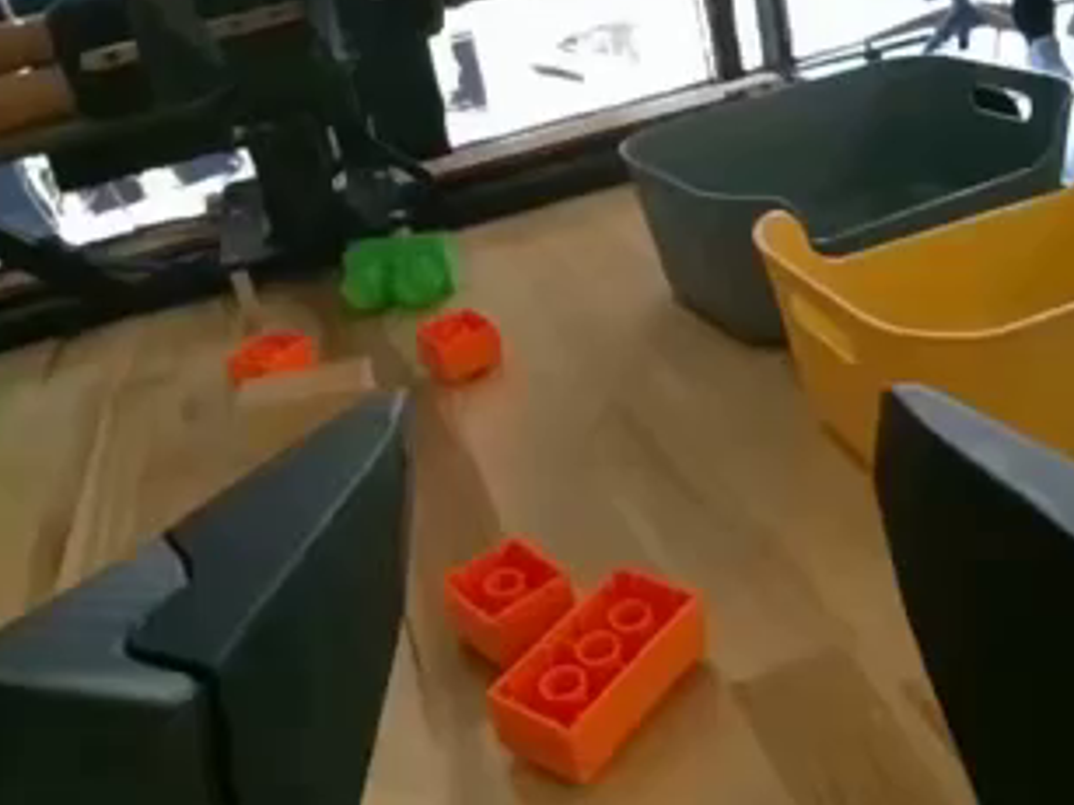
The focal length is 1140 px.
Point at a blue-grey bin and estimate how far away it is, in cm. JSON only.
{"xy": [914, 145], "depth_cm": 64.7}
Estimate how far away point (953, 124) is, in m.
0.626
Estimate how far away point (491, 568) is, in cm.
37.3
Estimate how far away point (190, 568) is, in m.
0.070
